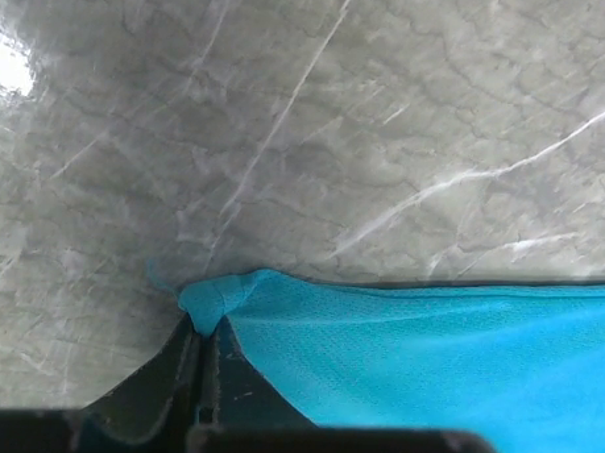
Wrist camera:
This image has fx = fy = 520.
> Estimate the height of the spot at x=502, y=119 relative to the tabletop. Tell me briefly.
Its height is 0.0 cm.
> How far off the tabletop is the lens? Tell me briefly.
It's 11.2 cm up.
